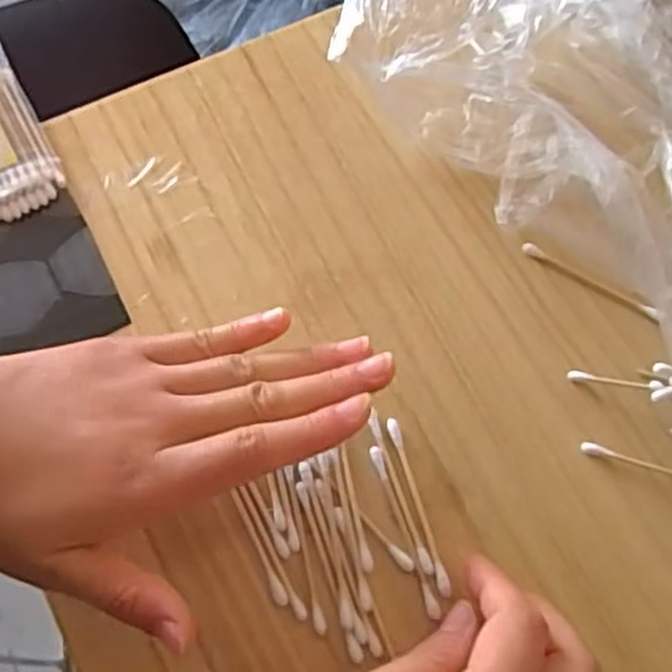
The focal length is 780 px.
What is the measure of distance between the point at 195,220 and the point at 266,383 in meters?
0.115

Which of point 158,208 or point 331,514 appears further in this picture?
point 158,208

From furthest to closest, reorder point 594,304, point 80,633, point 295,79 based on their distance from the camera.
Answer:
point 295,79
point 594,304
point 80,633

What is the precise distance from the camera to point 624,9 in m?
0.376

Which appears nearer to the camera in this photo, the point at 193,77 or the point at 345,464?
the point at 345,464

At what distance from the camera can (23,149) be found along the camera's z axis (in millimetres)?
374

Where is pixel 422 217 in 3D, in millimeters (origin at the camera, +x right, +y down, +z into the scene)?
(41, -56, 373)

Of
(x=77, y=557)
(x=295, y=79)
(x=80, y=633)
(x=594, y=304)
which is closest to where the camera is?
(x=77, y=557)

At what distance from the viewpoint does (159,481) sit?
0.265m

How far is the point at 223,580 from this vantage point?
306 mm

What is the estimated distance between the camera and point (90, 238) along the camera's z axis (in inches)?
14.45

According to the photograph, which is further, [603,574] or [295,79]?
[295,79]

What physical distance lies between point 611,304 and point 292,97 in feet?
0.617

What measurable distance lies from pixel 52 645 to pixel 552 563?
0.627 meters

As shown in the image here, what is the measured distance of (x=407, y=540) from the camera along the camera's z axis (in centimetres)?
30.9

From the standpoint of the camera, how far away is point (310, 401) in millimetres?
284

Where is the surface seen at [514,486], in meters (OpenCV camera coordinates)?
(0.075, 0.063, 0.323)

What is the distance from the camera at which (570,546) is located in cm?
31.2

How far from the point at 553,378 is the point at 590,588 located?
90 millimetres

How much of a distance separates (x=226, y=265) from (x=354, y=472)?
11.3 cm

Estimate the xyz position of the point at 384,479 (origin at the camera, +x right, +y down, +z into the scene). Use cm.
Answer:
(2.0, 5.9, 31.9)

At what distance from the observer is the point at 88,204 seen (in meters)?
0.373

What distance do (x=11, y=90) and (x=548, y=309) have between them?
27.7 cm
